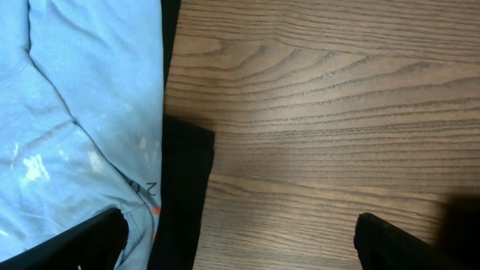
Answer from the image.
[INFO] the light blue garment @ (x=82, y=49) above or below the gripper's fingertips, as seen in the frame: Above.
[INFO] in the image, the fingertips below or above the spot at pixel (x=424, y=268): Above.
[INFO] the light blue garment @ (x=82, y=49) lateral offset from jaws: Left: 13.6 centimeters.
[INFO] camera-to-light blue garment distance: 20.9 centimeters.
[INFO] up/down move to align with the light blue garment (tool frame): Up: 4.7 centimeters.
